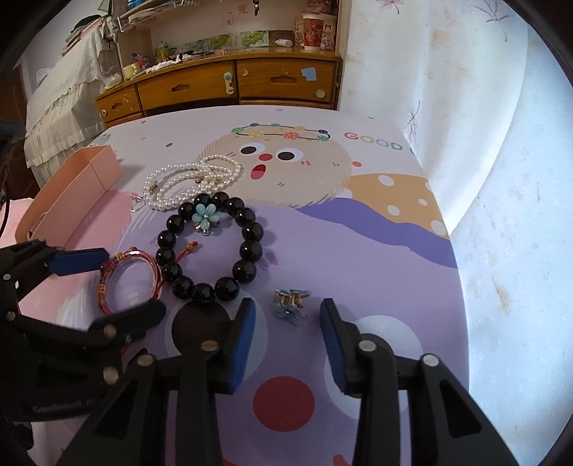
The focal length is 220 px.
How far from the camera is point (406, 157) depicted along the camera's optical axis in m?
0.236

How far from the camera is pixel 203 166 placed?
0.208m

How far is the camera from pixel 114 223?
17.0cm

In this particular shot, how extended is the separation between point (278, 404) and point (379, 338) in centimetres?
7.1

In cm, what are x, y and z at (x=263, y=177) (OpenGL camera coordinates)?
(-2.3, 6.6, -20.1)

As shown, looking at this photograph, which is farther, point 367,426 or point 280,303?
point 280,303

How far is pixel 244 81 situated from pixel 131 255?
2.411 ft

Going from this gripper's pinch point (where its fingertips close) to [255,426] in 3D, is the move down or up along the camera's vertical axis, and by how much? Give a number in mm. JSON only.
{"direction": "down", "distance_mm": 61}

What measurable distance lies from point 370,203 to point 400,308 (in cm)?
9.6

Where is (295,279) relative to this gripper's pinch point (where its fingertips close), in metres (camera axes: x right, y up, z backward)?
(0.004, 0.016, -0.012)

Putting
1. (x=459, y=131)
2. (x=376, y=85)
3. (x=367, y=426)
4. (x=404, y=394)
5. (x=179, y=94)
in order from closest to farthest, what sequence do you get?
(x=367, y=426) < (x=404, y=394) < (x=459, y=131) < (x=376, y=85) < (x=179, y=94)

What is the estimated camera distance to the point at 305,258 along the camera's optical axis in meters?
0.150

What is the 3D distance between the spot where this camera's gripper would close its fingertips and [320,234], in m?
0.061

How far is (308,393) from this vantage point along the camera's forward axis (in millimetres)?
101

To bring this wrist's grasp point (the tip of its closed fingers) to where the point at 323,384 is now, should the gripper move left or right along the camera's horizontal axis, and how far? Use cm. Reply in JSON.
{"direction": "right", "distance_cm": 1.9}

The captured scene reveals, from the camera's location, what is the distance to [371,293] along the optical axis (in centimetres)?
13.5

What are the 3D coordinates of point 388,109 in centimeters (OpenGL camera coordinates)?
(18.6, 25.3, -31.5)

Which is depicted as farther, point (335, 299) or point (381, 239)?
point (381, 239)

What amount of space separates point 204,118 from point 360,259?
12.81 inches

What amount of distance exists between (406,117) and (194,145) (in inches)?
12.48

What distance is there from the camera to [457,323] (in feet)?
0.389

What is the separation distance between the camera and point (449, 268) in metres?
0.145

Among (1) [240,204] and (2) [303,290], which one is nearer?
(2) [303,290]

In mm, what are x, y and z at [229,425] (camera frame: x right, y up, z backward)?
(-32, -99, -88)

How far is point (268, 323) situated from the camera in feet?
0.408

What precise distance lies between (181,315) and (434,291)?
178 millimetres

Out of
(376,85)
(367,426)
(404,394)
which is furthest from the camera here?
(376,85)
